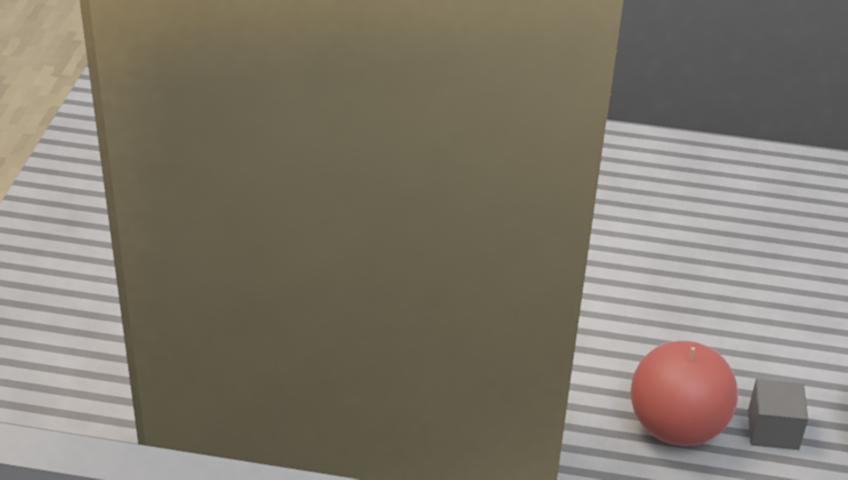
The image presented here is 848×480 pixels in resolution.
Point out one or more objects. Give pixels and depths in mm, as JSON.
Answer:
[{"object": "block", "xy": [777, 414], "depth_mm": 1160}]

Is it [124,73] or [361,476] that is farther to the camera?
[361,476]

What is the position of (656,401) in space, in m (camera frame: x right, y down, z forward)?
(0.176, 0.122, 1.142)

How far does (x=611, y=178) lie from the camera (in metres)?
1.44

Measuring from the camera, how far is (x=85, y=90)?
1.52 metres

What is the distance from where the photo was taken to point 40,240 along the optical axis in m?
1.34

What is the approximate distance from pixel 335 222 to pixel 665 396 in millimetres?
459

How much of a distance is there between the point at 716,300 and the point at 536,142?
0.61 metres

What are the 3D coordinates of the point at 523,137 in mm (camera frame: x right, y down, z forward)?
(49, -50, 738)

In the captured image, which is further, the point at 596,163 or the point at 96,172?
the point at 96,172

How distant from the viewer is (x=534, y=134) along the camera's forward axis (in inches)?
29.05

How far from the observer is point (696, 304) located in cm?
130.8

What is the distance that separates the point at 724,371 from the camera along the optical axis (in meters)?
1.15

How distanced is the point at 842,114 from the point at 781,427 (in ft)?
1.91

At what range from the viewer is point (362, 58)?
0.70m

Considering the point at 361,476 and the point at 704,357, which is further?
the point at 704,357

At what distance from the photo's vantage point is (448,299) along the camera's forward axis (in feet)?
2.63

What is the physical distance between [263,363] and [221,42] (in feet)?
0.68
